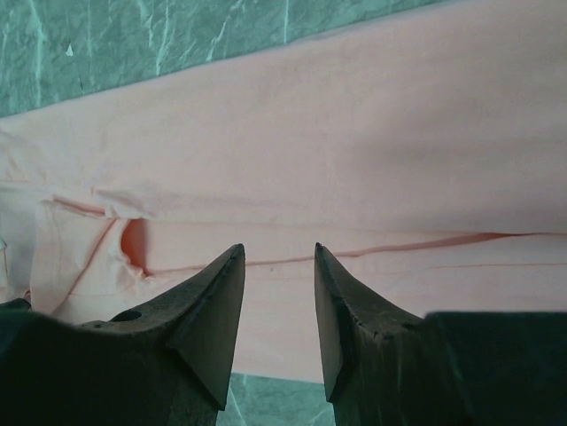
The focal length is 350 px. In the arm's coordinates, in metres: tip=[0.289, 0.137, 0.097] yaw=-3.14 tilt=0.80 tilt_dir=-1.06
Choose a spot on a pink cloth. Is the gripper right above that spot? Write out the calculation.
Pink cloth: pixel (399, 141)
Where the gripper would land: (343, 217)
Gap right in the image ≈ 0.032 m
Gap up in the image ≈ 0.048 m
Image right, in the arm's axes = (cos(yaw), sin(yaw)) = (cos(-3.14), sin(-3.14)) = (-1.000, -0.002)
Image up, in the arm's axes = (-sin(yaw), cos(yaw)) = (0.002, -1.000)
Move = gap right × image right + gap up × image up = 0.032 × (-1.000, -0.002) + 0.048 × (0.002, -1.000) = (-0.032, -0.048) m
Goal = tip + move = (0.289, 0.137) + (-0.032, -0.048) = (0.257, 0.089) m
Distance to move = √((-0.032)² + (-0.048)²) = 0.058 m
Lined up (within 0.02 m)? 0.058 ≥ 0.02, so no
